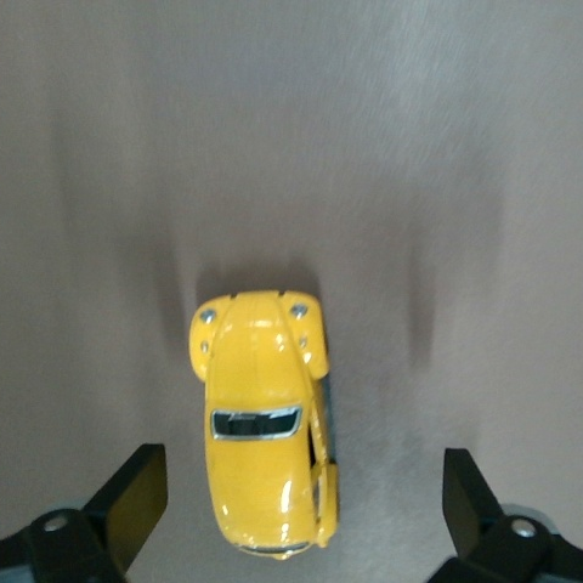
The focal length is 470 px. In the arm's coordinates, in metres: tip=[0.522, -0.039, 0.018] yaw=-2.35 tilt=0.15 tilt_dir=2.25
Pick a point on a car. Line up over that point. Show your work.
Car: at (262, 418)
Spot straight below the gripper: (305, 474)
Error right in the image ≈ -0.013 m
Error up in the image ≈ 0.024 m
Image right, in the arm's axes = (cos(yaw), sin(yaw)) = (cos(-2.35), sin(-2.35)) = (-0.703, -0.711)
Image up, in the arm's axes = (-sin(yaw), cos(yaw)) = (0.711, -0.703)
Move = error right · image right + error up · image up = -0.013 · (-0.703, -0.711) + 0.024 · (0.711, -0.703) = (0.026, -0.008) m
Goal = tip + move = (0.522, -0.039) + (0.026, -0.008) = (0.548, -0.047) m
Length of the move = √(0.026² + (-0.008)²) = 0.027 m
Lined up to begin with (within 0.02 m)? 0.027 ≥ 0.02, so no
